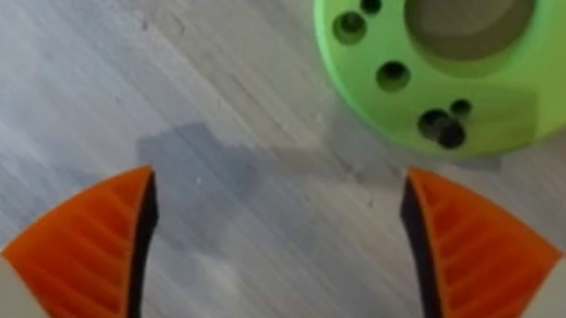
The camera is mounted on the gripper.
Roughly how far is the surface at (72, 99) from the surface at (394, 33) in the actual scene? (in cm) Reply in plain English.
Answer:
Straight-line distance, the surface at (72, 99) to the surface at (394, 33): 12 cm.
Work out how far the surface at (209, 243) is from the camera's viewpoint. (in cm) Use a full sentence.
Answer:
In this image, the depth of the surface at (209, 243) is roughly 25 cm.
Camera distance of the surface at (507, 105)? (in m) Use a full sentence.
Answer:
Measured from the camera, the surface at (507, 105) is 0.20 m away.
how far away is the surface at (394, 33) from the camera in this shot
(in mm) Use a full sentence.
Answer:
The surface at (394, 33) lies at roughly 194 mm from the camera.
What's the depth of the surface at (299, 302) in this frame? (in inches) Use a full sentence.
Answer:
The surface at (299, 302) lies at roughly 10 in from the camera.
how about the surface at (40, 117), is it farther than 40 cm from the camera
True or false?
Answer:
False
